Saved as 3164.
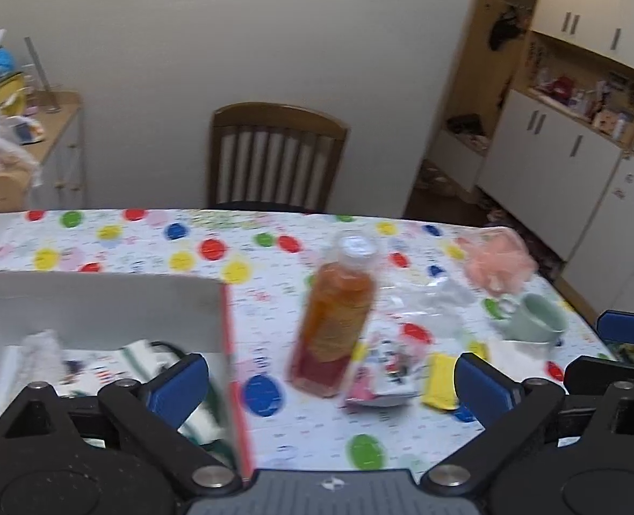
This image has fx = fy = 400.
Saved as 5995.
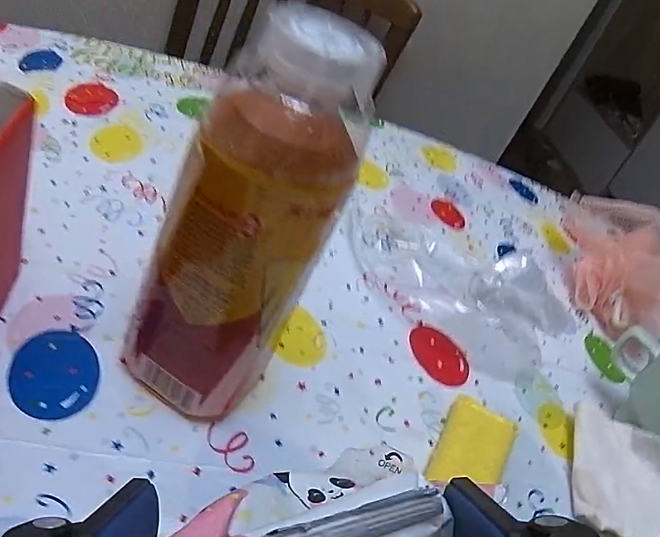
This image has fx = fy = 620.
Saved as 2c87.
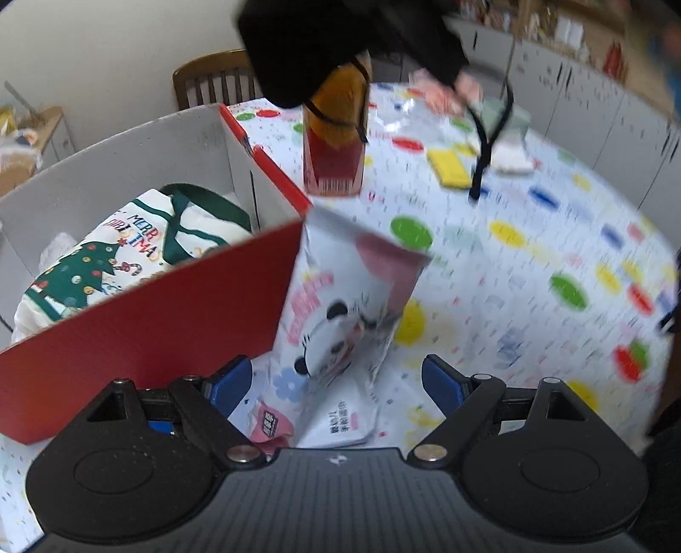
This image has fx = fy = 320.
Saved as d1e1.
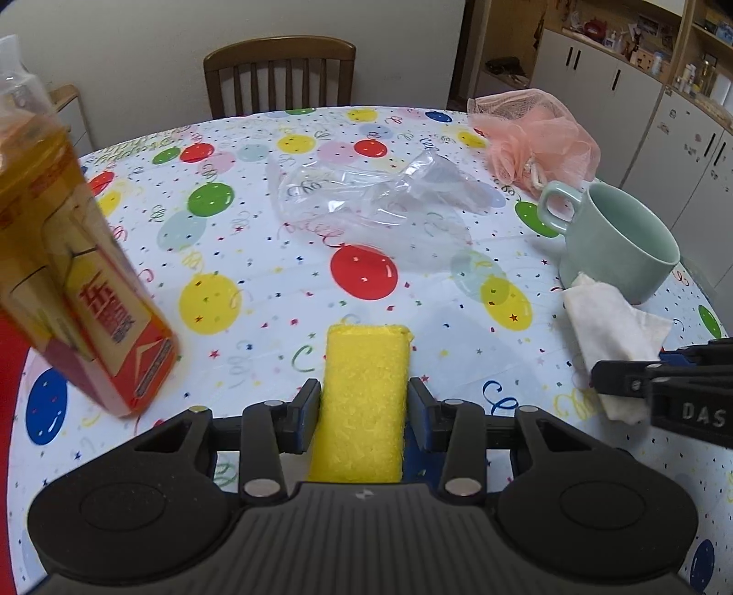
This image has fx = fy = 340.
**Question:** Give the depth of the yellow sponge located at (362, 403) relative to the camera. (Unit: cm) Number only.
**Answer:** 13.2

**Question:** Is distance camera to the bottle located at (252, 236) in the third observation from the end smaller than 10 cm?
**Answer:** Nope.

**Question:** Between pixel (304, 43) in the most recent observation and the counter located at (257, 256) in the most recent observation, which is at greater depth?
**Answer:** pixel (304, 43) in the most recent observation

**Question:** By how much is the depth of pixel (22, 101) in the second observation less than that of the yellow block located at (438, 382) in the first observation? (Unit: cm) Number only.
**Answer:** 20.7

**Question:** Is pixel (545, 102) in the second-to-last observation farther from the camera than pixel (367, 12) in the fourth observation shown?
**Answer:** Yep.

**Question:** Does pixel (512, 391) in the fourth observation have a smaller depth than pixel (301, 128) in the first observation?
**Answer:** Yep.

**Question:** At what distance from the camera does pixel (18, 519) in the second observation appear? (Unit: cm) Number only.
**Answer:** 21.1

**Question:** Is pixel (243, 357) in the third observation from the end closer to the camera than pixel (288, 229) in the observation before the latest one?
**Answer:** Nope.

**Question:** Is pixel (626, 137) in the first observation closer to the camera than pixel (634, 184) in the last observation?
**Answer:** Nope.

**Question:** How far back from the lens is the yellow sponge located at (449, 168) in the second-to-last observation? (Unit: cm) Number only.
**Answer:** 36.4

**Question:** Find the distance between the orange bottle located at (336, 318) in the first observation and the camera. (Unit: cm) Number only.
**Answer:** 35.5

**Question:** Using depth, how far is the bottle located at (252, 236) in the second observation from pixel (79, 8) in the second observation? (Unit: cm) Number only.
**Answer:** 108.2

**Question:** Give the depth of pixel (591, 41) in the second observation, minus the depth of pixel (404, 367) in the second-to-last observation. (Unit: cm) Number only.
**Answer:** 256.1

